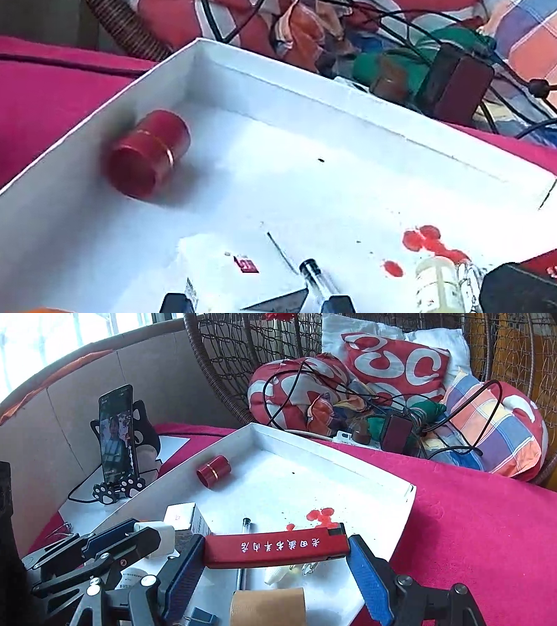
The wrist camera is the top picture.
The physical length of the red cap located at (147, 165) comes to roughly 49 mm.
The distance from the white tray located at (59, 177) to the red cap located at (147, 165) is 41 mm.
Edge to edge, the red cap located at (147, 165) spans 29 mm.
